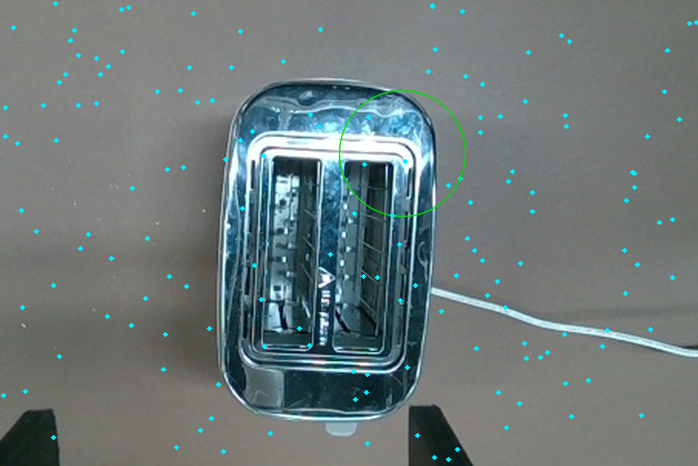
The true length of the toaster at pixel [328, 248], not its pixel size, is 0.249 meters.
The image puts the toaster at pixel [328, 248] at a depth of 0.432 meters.
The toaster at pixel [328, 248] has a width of 0.156 meters.
